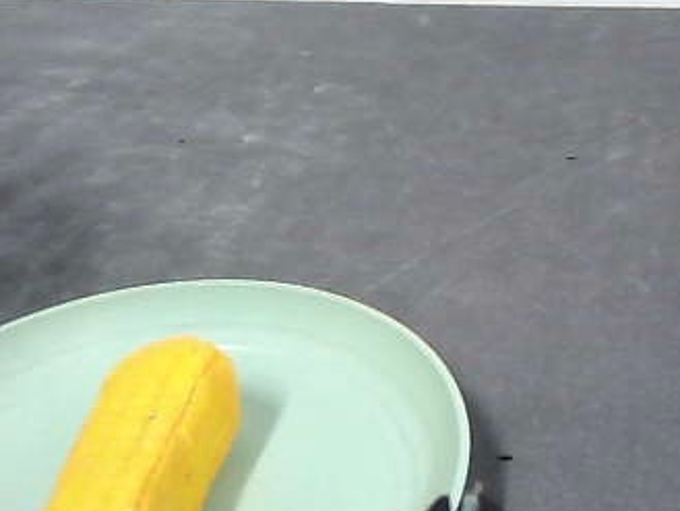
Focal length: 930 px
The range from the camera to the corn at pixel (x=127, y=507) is 25 cm.
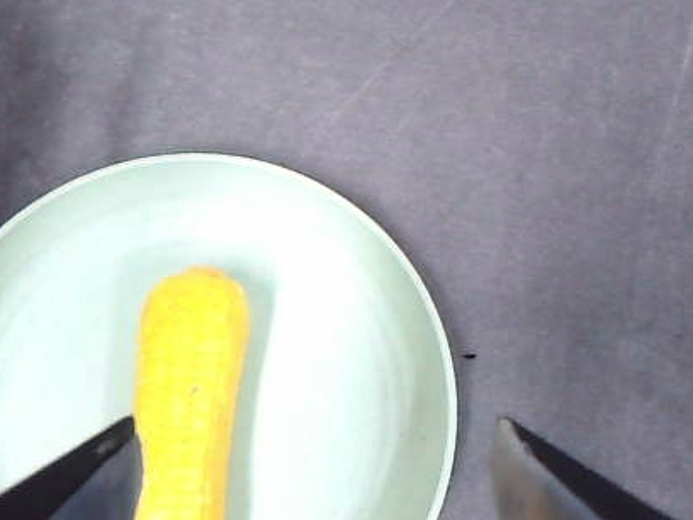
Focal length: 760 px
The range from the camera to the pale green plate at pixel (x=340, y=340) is 31 cm.
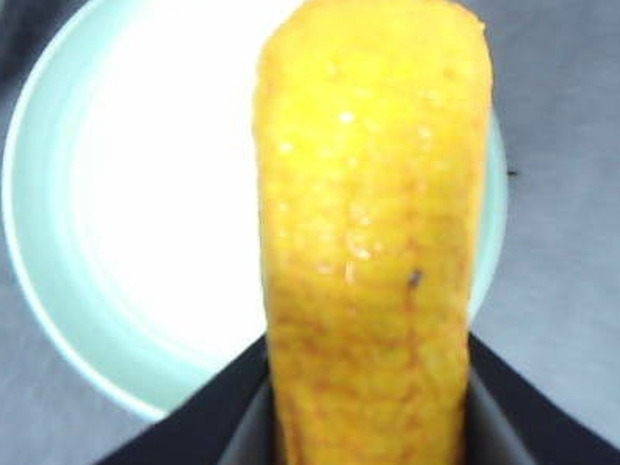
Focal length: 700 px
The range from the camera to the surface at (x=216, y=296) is 31 cm.
